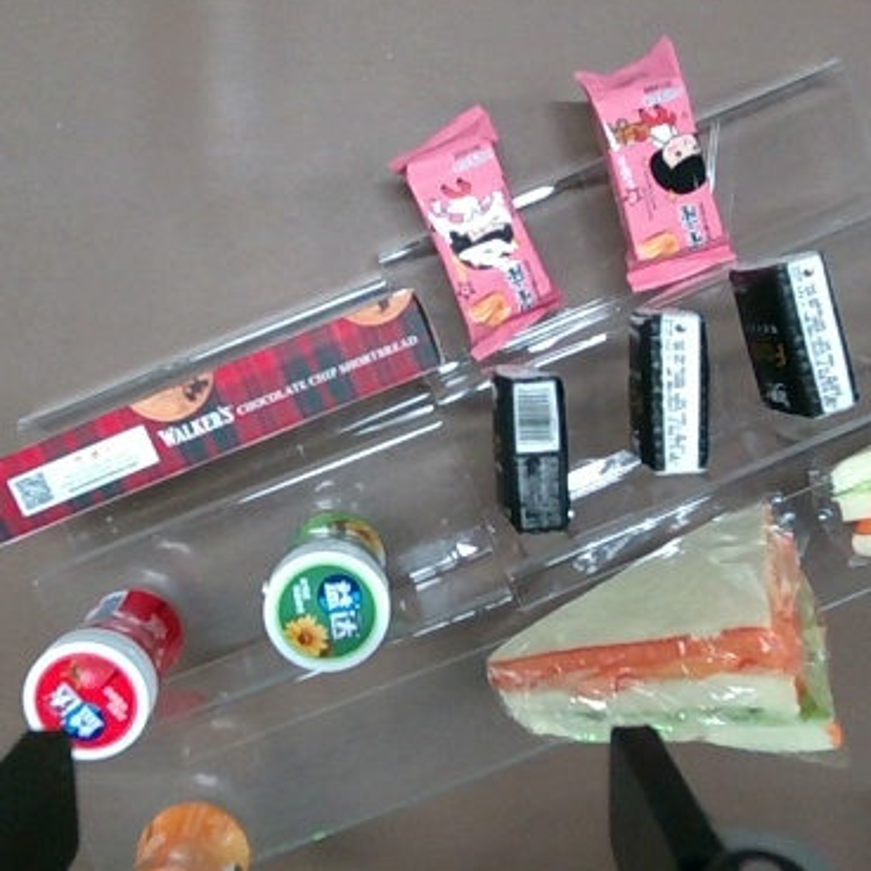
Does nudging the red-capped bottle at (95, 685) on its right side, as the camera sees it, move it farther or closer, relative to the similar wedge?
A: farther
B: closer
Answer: A
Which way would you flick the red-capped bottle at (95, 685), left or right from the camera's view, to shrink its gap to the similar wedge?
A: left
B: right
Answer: B
